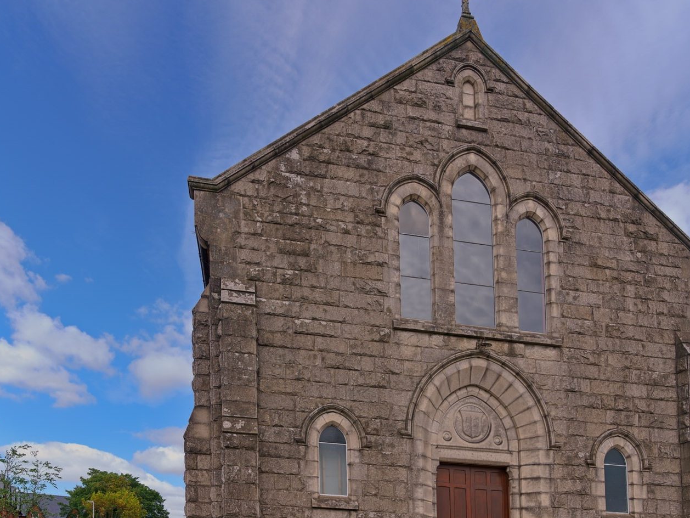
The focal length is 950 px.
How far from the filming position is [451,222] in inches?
663

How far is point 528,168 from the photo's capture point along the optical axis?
17.6 m

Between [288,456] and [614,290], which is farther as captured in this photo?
[614,290]

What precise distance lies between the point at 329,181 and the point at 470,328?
3.47 meters

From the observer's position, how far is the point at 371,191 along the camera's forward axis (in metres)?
16.4

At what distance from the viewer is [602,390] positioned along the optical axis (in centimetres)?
1682

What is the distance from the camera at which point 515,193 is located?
17.3 metres

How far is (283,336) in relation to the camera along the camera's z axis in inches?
595

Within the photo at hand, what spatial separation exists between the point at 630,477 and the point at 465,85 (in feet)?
25.2

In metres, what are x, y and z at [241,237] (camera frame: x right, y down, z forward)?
(-1.67, -0.34, 15.32)

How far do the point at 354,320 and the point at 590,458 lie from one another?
15.8 ft

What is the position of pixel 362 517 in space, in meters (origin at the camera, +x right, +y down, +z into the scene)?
(0.28, 4.02, 14.79)

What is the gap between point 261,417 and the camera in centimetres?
1459

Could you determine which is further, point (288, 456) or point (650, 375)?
point (650, 375)

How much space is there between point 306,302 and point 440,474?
146 inches

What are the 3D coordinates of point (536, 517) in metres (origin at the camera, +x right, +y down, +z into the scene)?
(3.21, 4.33, 15.92)

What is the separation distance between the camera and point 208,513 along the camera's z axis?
14.2 m

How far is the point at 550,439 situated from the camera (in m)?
16.1

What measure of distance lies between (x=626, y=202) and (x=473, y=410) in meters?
5.16

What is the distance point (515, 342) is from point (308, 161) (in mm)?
4733
